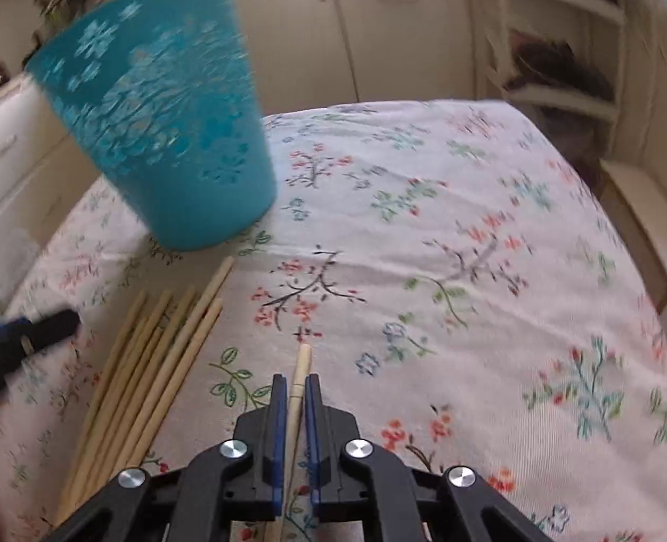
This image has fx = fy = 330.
> Checking: how far is the single chopstick seen at (302, 362) from my camera right now? Measure in m.
0.132 meters
> Give me the range from the camera to the teal cut-out basket seen at (169, 125). Measure in m.
0.131 meters
> Compute the depth of point (53, 273) in camera coordinates. Measure in m.
0.218 meters
> What is the distance between the camera and point (252, 274)? Measure in m.
0.174 meters
> how far away is point (171, 410) from the camera in this shot
Measure in m.
0.125 meters
> Which is farther from the spot the photo was taken from, point (275, 541) or point (342, 354)?
Point (342, 354)
